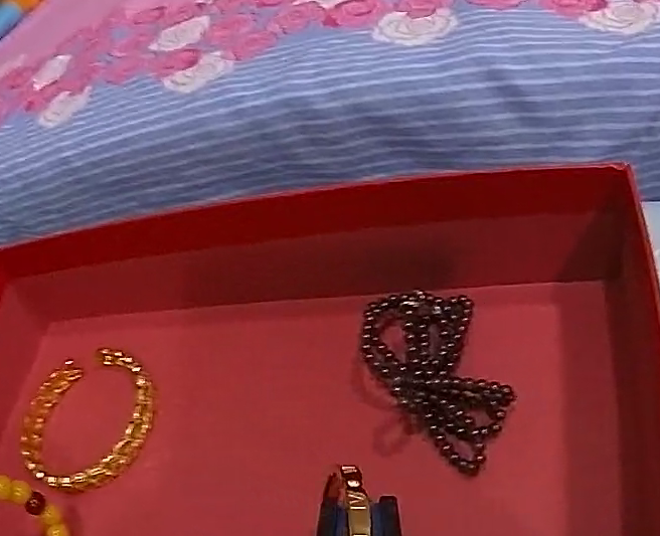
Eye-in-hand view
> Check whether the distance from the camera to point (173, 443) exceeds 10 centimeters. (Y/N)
Y
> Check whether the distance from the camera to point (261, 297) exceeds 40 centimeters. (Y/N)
N
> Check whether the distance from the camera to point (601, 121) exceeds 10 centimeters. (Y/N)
Y
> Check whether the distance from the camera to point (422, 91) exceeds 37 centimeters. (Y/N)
N
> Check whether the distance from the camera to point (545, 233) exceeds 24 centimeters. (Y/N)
N
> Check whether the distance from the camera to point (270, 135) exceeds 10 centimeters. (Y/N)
Y
